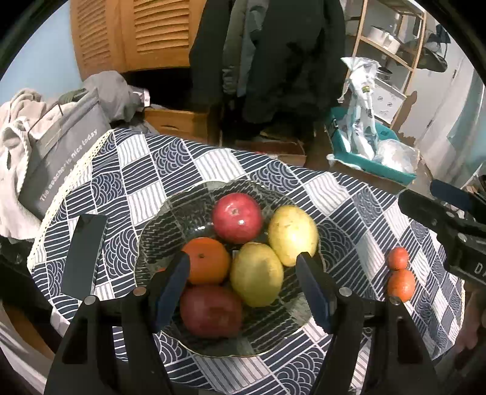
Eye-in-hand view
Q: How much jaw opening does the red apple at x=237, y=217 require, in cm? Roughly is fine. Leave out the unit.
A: 7
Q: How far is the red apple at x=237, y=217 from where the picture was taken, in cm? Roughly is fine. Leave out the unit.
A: 24
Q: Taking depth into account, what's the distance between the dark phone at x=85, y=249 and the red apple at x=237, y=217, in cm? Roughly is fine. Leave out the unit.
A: 26
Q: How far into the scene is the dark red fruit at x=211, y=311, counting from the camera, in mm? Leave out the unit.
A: 166
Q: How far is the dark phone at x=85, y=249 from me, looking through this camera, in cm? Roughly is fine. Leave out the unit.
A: 23
